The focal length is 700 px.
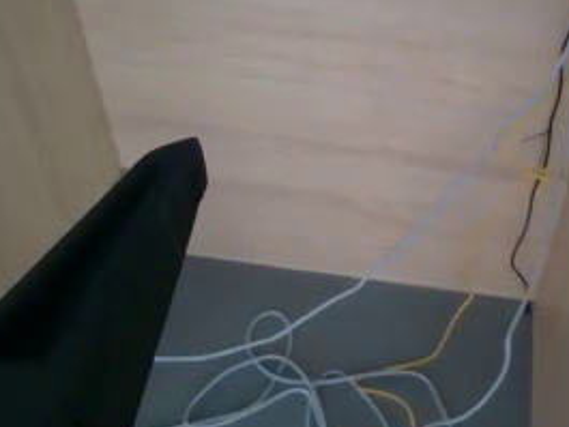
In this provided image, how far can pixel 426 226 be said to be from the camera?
4.092 ft

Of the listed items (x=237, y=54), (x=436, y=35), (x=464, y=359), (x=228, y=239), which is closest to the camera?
(x=436, y=35)

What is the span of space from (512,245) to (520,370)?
218 millimetres

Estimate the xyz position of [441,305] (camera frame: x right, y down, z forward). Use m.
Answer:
(0.289, 0.173, 1.308)

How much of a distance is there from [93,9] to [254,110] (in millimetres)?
271

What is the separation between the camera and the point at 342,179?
1225 millimetres

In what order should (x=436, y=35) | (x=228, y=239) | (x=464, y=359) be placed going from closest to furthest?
1. (x=436, y=35)
2. (x=464, y=359)
3. (x=228, y=239)

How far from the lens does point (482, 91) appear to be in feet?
3.36

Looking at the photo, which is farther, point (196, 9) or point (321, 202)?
point (321, 202)

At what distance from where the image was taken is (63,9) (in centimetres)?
108.3

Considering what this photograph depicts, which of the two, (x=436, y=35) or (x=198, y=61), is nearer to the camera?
(x=436, y=35)

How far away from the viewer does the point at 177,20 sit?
108.2 cm

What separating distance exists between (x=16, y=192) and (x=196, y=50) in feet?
1.04

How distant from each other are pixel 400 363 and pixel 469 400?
0.441 ft

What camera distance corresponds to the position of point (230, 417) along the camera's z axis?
1.24 meters

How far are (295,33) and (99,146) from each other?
1.312ft

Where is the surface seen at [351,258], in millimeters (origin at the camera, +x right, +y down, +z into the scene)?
(127, 86, 1365)

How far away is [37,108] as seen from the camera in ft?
3.51

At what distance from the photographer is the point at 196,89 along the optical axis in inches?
45.87

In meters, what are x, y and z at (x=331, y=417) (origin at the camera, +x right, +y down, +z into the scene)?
(0.081, 0.340, 1.213)

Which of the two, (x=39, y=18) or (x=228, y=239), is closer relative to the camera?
(x=39, y=18)

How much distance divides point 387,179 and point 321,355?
33.6cm

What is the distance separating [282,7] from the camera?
101.8 centimetres
